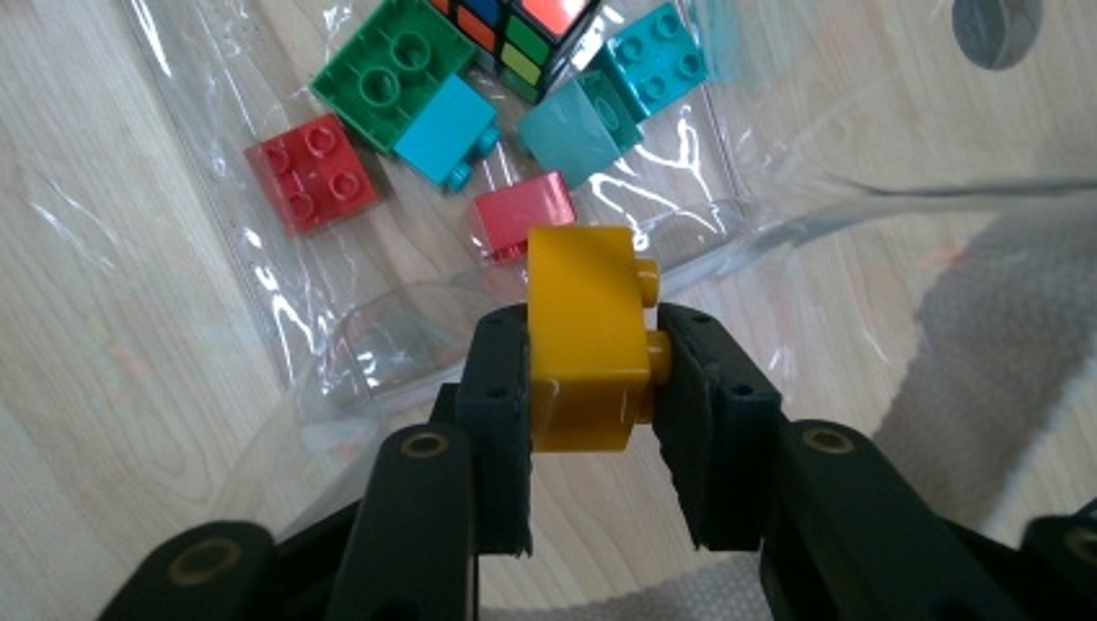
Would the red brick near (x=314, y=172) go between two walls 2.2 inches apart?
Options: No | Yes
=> Yes
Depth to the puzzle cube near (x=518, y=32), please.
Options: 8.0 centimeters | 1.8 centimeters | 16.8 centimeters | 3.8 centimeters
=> 16.8 centimeters
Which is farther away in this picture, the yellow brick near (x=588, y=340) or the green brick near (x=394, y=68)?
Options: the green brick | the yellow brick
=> the green brick
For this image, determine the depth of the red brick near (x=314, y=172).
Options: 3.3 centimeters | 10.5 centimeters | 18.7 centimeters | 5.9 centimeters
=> 18.7 centimeters
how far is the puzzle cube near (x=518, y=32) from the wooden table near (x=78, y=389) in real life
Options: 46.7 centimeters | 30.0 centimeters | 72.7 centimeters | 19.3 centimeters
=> 19.3 centimeters
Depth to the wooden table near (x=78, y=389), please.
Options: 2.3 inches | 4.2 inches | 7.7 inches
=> 7.7 inches
